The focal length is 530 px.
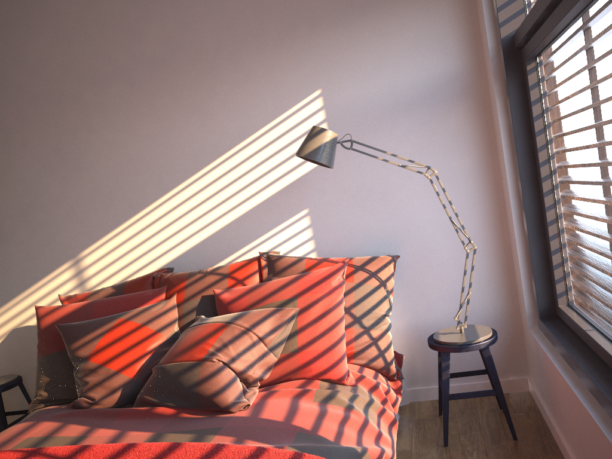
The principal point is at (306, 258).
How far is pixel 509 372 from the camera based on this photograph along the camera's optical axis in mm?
2984

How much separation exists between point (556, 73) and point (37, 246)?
3.16 metres

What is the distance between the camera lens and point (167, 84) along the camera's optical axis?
314 centimetres

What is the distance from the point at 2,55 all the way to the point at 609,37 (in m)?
3.37

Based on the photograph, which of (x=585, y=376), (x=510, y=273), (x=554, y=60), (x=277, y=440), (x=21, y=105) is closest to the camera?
(x=277, y=440)

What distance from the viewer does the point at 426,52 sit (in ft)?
9.25

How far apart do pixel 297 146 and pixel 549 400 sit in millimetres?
1850

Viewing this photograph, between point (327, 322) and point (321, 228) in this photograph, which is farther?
point (321, 228)

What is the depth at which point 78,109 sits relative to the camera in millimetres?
3280

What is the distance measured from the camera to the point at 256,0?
2959 mm

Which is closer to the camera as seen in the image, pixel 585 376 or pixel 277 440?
pixel 277 440

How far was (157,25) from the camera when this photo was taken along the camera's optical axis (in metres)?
3.10

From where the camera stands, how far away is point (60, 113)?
3309 millimetres

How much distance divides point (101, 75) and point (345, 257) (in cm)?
186

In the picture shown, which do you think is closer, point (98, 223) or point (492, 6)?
point (492, 6)

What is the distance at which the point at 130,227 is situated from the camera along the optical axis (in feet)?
10.9

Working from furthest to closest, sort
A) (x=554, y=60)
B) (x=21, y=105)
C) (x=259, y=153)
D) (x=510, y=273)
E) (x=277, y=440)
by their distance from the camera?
(x=21, y=105) > (x=259, y=153) > (x=510, y=273) > (x=554, y=60) > (x=277, y=440)

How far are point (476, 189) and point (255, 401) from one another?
5.40 feet

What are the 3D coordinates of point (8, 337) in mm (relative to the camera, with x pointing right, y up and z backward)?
(-2052, -547, -3645)

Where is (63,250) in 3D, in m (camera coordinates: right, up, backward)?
(-1.58, 0.05, -3.45)

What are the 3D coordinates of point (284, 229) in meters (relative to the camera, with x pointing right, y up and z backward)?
(-0.13, 0.17, -3.13)

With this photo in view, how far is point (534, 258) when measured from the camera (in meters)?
2.63

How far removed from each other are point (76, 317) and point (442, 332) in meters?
1.93
